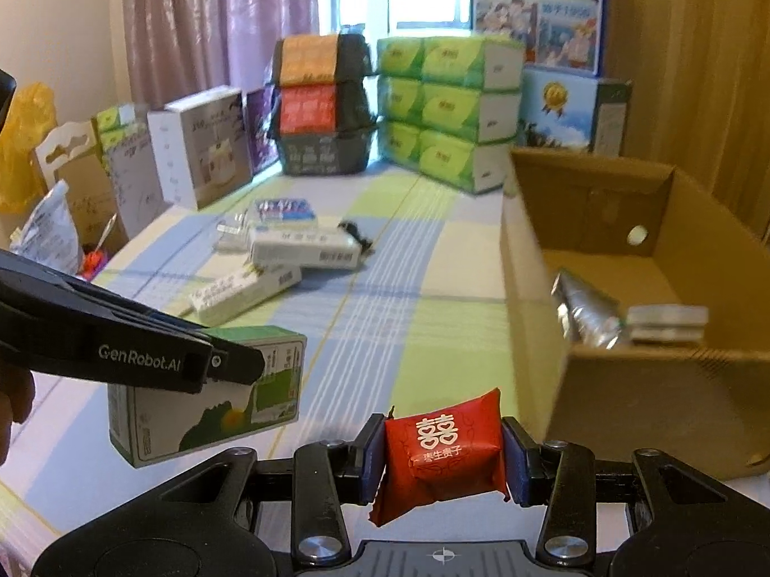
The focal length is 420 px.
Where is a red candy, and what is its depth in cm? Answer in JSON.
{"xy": [445, 454], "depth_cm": 12.2}
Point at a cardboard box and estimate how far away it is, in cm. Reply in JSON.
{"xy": [729, 403], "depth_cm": 19.5}
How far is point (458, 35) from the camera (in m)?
0.51
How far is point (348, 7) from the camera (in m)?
1.54
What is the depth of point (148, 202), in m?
1.13
